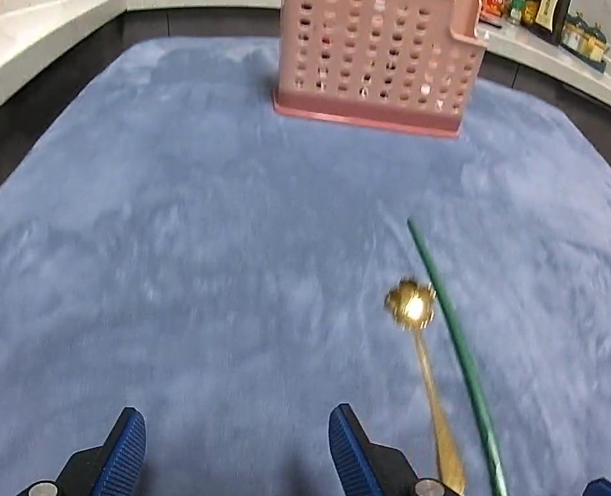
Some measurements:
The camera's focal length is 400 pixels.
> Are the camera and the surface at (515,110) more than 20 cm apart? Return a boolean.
True
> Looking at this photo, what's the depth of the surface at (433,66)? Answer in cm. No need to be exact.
32 cm.
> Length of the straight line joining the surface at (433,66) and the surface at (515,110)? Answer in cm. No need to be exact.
25 cm.
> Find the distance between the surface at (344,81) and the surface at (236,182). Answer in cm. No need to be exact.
14 cm.
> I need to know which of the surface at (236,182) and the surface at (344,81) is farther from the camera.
The surface at (344,81).
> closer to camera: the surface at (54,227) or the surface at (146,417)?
The surface at (146,417).
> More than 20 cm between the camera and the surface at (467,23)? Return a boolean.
True
